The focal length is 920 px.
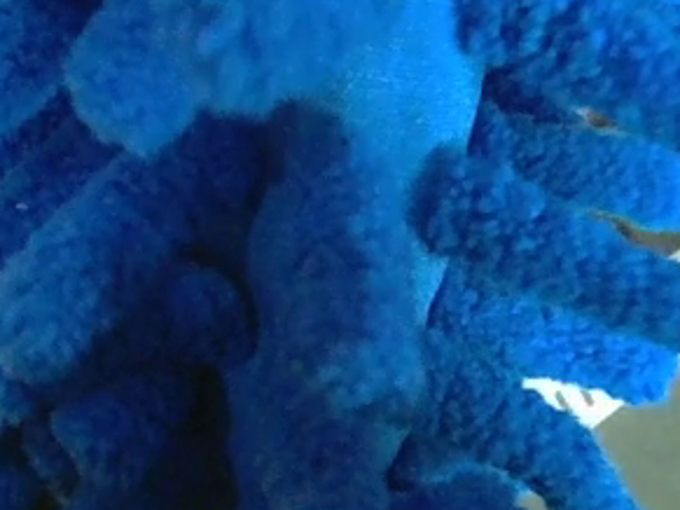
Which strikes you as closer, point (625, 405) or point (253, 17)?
point (253, 17)

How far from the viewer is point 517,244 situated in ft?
0.242

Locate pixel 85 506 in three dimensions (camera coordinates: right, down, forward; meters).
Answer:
(-0.020, 0.020, 0.071)

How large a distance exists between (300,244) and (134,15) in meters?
0.020

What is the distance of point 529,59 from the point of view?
7.2cm

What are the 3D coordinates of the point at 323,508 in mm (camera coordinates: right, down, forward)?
(-1, 17, 62)

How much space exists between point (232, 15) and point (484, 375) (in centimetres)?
4.2

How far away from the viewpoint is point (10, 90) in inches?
2.68

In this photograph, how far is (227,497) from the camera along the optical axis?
75 mm

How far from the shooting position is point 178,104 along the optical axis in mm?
60

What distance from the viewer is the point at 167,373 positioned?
0.072m

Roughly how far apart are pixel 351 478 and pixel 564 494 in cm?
2.7

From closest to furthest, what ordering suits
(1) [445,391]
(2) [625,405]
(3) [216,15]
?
(3) [216,15] < (1) [445,391] < (2) [625,405]

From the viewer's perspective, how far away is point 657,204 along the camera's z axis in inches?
3.27

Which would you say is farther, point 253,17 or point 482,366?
point 482,366

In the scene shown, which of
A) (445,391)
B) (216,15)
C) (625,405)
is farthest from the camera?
(625,405)

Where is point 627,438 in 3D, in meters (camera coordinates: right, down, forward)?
(0.126, 0.082, 0.432)

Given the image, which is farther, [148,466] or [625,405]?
[625,405]

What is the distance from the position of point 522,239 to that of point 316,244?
1.7cm

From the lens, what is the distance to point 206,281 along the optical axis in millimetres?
69

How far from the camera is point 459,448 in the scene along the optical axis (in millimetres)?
83

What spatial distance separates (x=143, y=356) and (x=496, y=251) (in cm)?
2.8

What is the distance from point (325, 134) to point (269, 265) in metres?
0.010
